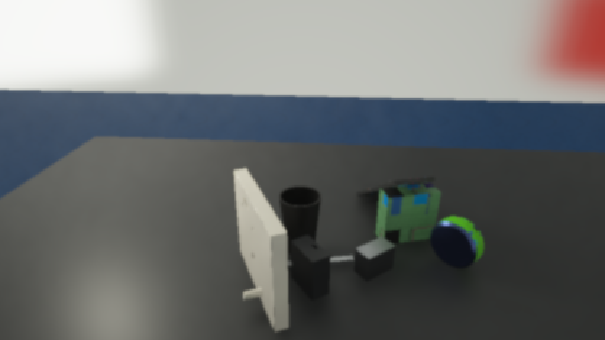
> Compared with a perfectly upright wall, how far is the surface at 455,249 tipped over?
0°
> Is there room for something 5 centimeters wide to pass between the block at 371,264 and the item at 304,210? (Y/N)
Y
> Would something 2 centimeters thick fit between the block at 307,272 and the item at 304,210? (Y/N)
Y
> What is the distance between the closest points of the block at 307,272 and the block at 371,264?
7 centimeters
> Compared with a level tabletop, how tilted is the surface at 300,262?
89°
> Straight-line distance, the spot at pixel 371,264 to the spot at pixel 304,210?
14 centimeters
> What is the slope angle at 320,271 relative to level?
90°
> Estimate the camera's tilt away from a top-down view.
64°
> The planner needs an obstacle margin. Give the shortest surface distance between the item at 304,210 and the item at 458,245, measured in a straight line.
20 centimeters
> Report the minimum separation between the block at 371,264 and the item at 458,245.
8 centimeters
